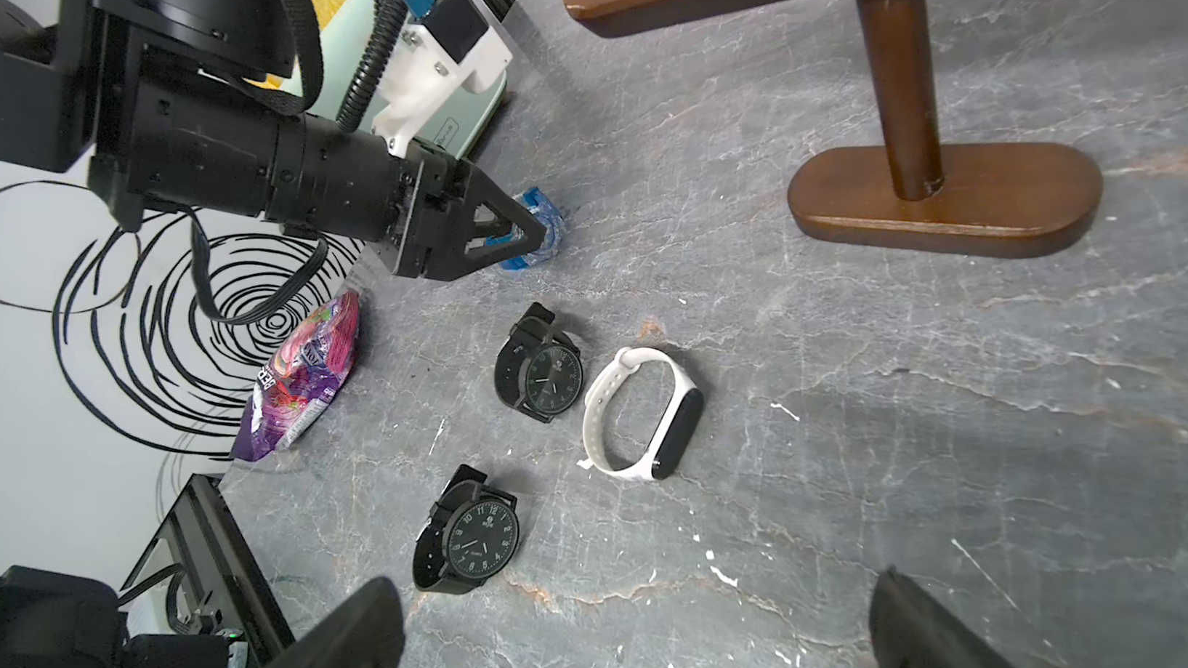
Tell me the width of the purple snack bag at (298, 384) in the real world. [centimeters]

Around 6.9 centimeters.

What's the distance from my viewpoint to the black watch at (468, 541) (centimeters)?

Around 26.0 centimeters.

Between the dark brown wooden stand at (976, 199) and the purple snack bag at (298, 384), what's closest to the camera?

The dark brown wooden stand.

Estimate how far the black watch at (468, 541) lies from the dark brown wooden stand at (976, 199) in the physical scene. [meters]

Around 0.288 meters.

